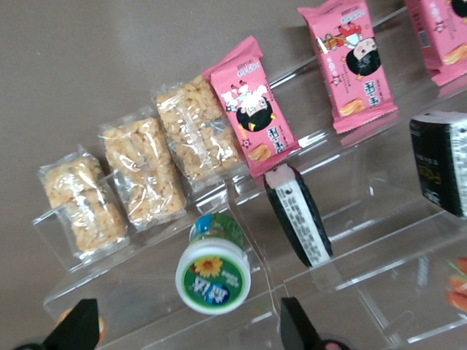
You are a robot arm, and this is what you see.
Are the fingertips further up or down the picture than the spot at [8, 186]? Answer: The fingertips are further down in the picture.
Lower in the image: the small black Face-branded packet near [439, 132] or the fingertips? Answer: The fingertips are lower in the image.
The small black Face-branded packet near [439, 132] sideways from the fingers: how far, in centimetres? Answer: It's 17 centimetres right.
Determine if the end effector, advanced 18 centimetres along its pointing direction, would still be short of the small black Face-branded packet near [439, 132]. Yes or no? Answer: no
